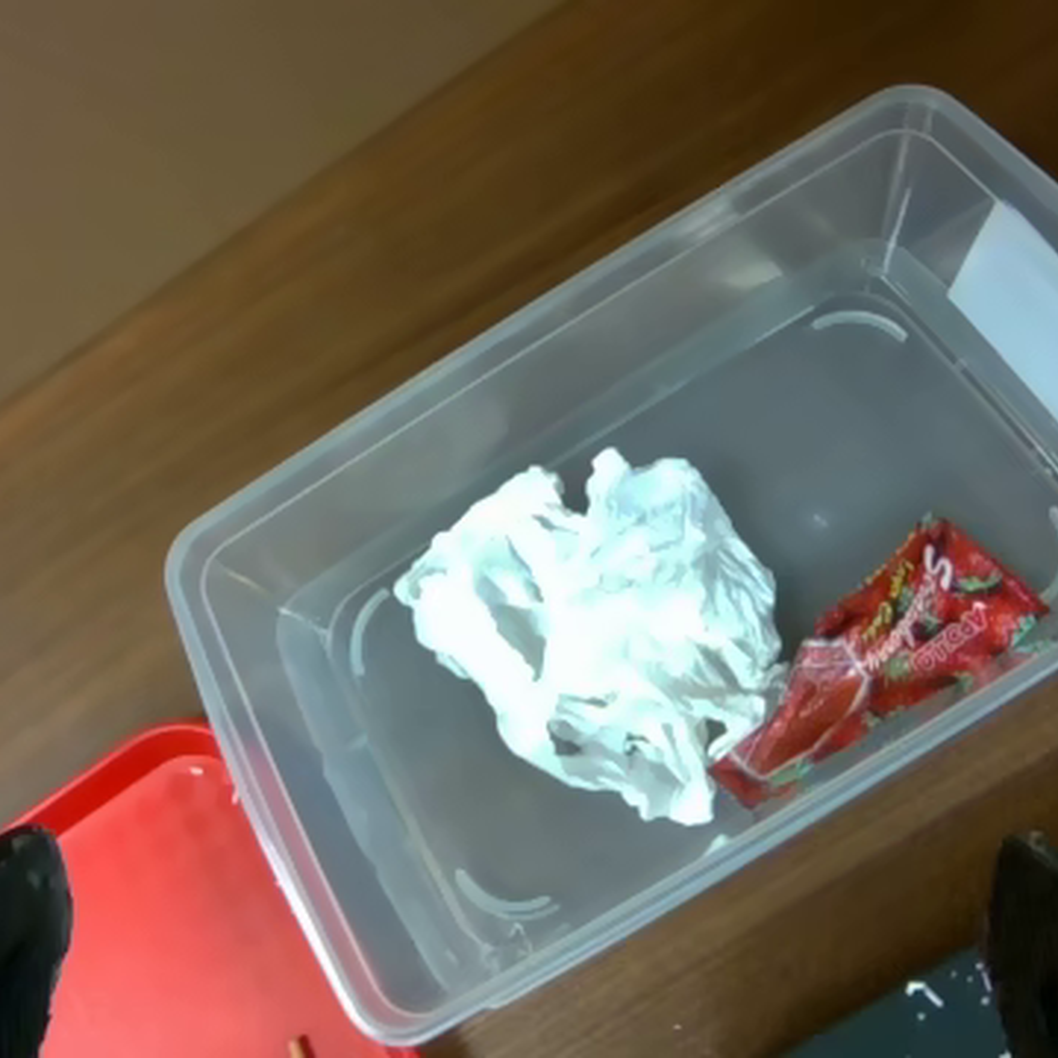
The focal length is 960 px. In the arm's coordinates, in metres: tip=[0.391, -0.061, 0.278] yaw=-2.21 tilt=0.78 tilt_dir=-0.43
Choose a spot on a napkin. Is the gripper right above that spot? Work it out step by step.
Napkin: at (592, 636)
Where the gripper would land: (674, 859)
Error right in the image ≈ -0.025 m
Error up in the image ≈ 0.080 m
Image right, in the arm's axes = (cos(yaw), sin(yaw)) = (cos(-2.21), sin(-2.21)) = (-0.597, -0.803)
Image up, in the arm's axes = (-sin(yaw), cos(yaw)) = (0.803, -0.597)
Move = error right * image right + error up * image up = -0.025 * (-0.597, -0.803) + 0.080 * (0.803, -0.597) = (0.079, -0.028) m
New position = tip + move = (0.391, -0.061) + (0.079, -0.028) = (0.470, -0.089) m
Distance to move = sqrt(0.079^2 + (-0.028)^2) = 0.084 m
Lined up (within 0.02 m)? 0.084 >= 0.02, so no
